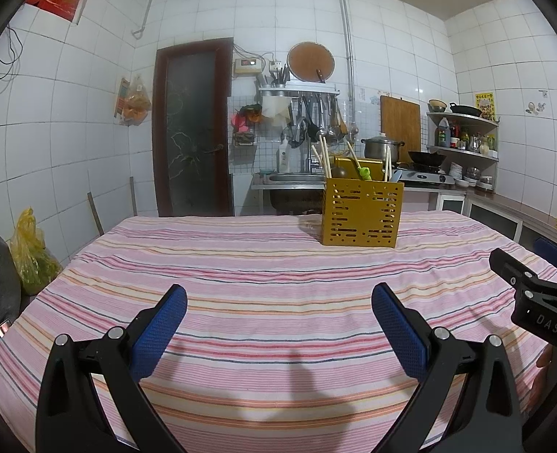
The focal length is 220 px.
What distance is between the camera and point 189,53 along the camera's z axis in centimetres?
129.3

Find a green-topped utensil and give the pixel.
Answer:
[366, 172]

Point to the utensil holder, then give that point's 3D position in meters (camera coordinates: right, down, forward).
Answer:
(362, 215), at (0.156, -0.020, 0.401)

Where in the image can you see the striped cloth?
[242,283]

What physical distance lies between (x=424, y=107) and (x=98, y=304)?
2.42 meters

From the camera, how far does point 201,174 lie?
5.436 ft

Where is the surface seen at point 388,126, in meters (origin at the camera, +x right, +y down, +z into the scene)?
(0.918, -0.833, 1.582)

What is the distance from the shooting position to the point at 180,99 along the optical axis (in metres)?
1.44

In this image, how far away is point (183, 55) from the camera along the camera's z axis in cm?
130.2

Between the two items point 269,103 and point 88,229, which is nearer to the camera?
point 88,229

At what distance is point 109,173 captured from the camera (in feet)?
4.14

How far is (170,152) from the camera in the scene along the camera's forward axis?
157.3 centimetres

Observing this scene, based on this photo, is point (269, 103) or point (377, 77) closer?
point (269, 103)

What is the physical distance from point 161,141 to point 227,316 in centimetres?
174.4

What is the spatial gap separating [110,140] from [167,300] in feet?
5.83

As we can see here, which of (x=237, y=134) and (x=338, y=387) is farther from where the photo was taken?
(x=237, y=134)

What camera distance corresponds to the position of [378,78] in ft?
4.80

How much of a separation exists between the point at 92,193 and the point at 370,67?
2310mm

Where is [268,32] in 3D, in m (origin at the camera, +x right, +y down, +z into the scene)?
(-0.079, -1.525, 1.285)

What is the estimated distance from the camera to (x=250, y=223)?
0.53 metres
